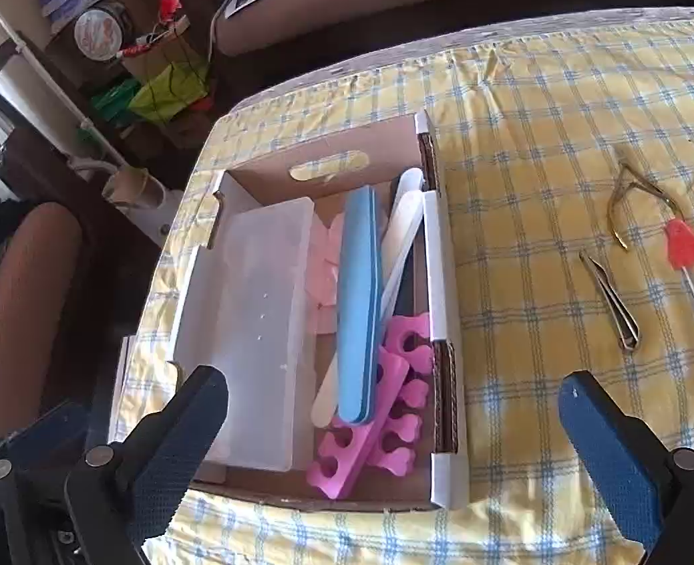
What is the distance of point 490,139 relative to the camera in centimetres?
31.4

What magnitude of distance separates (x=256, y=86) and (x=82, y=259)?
25.47 inches

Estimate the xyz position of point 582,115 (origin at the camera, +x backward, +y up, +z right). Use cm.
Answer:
(-29.0, 14.3, 20.0)

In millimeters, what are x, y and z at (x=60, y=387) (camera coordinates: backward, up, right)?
(-640, -212, -562)

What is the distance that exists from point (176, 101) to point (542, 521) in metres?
1.34

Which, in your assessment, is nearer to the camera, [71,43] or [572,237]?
[572,237]

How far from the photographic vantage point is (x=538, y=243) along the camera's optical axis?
9.95 inches

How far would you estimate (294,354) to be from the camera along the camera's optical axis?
0.803 feet

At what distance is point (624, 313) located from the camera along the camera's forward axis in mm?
205

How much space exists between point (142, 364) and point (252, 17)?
2.834 feet

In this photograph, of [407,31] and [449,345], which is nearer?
[449,345]

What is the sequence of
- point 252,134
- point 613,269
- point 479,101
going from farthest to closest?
point 252,134 > point 479,101 > point 613,269

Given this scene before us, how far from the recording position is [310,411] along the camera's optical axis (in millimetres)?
251

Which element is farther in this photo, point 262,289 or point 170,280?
point 170,280

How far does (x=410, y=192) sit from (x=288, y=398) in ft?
0.54

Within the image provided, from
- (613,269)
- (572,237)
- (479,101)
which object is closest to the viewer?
(613,269)

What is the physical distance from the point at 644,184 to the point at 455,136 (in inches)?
6.52

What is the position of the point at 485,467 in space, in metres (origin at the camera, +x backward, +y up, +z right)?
(-0.203, -0.104, 0.074)

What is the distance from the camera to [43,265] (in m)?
0.65

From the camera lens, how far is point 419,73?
1.285 ft

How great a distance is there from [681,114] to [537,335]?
25.0cm

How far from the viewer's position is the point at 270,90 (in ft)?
1.68

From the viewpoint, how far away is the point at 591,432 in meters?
0.08
